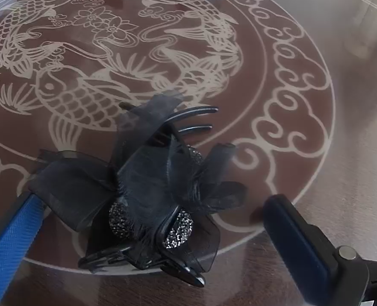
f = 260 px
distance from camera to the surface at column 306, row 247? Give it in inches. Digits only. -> 3.1
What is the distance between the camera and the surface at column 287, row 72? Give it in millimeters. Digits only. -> 173
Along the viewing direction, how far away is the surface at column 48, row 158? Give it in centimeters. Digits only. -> 12.1
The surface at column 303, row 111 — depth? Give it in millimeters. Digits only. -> 157
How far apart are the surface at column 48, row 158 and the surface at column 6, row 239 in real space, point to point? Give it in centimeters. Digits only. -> 5.9
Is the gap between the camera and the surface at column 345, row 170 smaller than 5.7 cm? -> Nope
